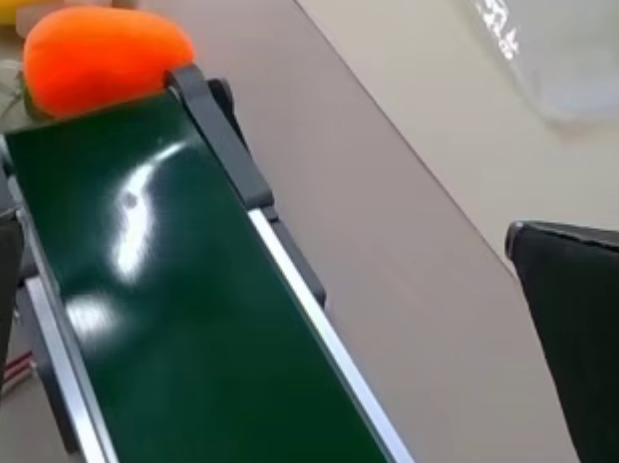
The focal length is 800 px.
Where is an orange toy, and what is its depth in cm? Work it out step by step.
Position in the image: (93, 59)
Endpoints: (25, 73), (181, 31)
Size in pixels = sqrt((181 - 25)^2 + (73 - 31)^2) = 162 px
Physical size: about 9.0 cm
Depth = focal length * physical size / size in pixels = 800 * 9.0 / 162 = 44.4 cm
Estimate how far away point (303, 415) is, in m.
0.25
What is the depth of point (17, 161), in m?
0.33
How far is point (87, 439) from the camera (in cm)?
24.6
